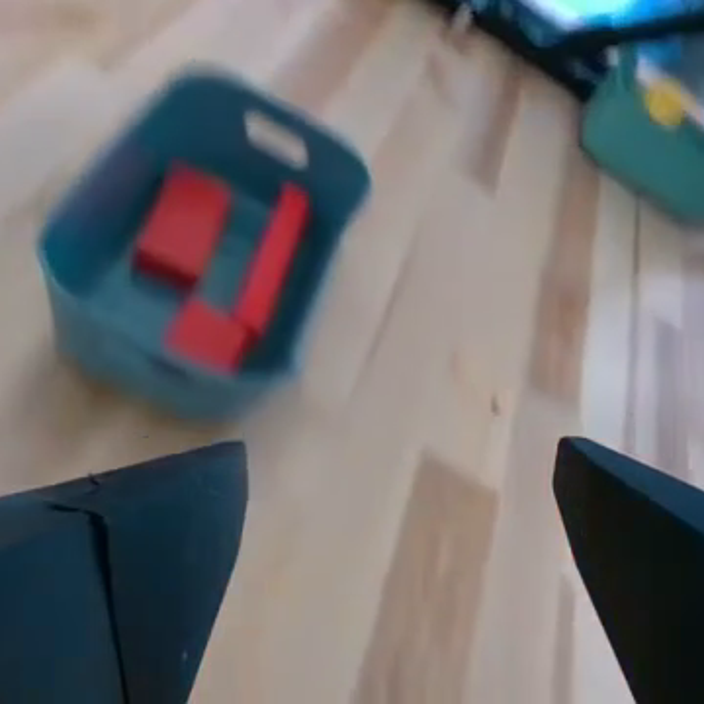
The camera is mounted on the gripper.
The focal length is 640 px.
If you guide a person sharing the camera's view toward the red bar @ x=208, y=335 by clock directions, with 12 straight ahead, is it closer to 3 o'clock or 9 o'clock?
9 o'clock
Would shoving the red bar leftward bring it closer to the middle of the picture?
No
